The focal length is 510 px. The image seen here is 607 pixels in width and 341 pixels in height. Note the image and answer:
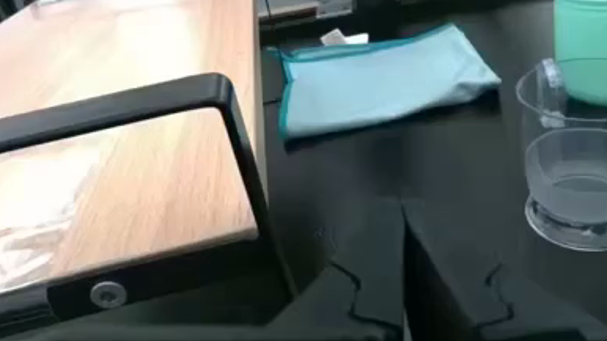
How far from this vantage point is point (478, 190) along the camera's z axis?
0.331 meters

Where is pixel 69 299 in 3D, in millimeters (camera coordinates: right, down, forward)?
(-51, 28, 118)

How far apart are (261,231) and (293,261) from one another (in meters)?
0.212

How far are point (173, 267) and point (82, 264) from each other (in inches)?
0.82

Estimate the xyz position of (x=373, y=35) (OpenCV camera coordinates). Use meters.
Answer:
(0.087, -0.167, 0.617)

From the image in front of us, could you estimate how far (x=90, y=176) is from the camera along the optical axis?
151 mm

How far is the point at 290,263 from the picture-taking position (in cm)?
31.7

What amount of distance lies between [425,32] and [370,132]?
0.224m

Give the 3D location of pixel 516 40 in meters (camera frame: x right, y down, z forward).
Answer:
(0.225, -0.137, 0.511)

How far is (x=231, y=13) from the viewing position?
0.921 feet

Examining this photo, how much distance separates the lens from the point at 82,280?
0.117 meters

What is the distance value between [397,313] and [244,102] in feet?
0.402

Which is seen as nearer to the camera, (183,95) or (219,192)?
(183,95)

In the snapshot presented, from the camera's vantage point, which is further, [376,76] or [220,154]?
[376,76]

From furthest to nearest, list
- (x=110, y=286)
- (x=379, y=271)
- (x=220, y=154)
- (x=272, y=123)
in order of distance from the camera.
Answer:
(x=272, y=123)
(x=220, y=154)
(x=110, y=286)
(x=379, y=271)

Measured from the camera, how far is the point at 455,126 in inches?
15.85

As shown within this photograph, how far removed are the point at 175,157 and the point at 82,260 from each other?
1.58 inches

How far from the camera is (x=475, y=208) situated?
1.039 ft

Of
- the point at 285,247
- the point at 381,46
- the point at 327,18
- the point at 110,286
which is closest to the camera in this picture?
the point at 110,286

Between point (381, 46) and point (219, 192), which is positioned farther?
point (381, 46)

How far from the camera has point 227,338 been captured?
0.036 m

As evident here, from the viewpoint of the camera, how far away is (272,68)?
602 mm

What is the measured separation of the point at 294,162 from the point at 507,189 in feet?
0.549
